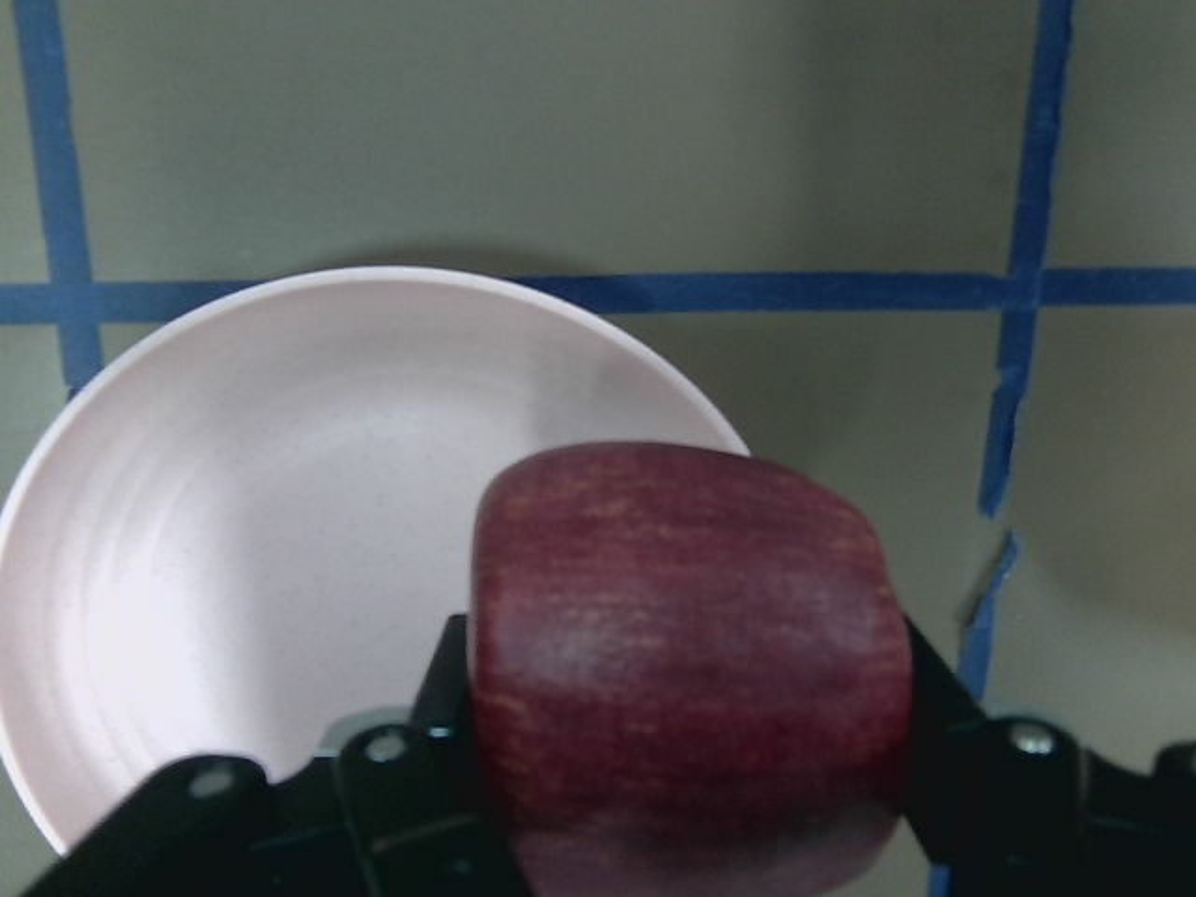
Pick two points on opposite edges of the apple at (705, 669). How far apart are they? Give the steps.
Real span: about 6.3 cm
Opposite edges: (469, 669), (911, 669)
Span in pixels = 911 - 469 = 442 px
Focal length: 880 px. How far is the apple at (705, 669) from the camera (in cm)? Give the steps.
Depth = focal length * real span / span in pixels = 880 * 6.3 / 442 = 12.5 cm
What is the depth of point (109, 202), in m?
0.207
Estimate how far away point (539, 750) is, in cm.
11.6
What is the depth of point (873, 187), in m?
0.221
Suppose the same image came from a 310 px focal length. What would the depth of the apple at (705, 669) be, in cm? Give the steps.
Depth = focal length * real span / span in pixels = 310 * 6.3 / 442 = 4.4 cm
